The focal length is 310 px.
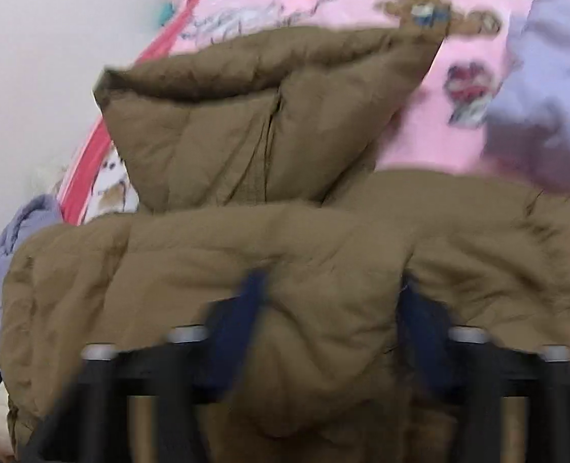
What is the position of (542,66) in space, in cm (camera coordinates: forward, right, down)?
(17.5, 22.0, -14.0)

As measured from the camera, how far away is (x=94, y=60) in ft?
3.08

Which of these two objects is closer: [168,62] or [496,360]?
[496,360]

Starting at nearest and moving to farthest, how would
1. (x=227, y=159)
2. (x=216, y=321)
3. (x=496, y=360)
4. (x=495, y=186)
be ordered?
1. (x=496, y=360)
2. (x=216, y=321)
3. (x=495, y=186)
4. (x=227, y=159)

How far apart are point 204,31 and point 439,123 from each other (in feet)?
2.69

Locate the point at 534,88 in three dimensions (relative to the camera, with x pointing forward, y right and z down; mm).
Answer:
(166, 189, -107)

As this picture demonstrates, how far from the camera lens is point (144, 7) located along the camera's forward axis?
3.762ft

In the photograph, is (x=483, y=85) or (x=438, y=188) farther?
(x=483, y=85)

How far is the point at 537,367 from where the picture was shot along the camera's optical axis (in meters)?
0.06

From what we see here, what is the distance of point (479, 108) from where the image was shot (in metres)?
0.26

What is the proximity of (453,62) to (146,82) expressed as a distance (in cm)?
36.7

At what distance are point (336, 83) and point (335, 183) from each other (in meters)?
0.08

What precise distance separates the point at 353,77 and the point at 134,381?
253 mm

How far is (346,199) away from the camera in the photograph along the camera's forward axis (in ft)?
0.77

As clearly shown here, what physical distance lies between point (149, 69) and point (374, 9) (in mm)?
460

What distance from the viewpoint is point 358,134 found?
23.8 centimetres

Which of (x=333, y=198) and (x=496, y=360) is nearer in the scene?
(x=496, y=360)

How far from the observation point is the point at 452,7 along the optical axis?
39.4cm

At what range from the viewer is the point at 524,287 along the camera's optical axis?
0.12 metres

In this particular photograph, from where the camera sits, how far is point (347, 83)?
0.763ft

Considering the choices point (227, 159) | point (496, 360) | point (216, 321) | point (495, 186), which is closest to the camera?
point (496, 360)

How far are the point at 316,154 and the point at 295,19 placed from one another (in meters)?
0.54

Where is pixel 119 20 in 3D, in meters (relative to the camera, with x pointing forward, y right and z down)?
(1.024, -0.781, -0.901)
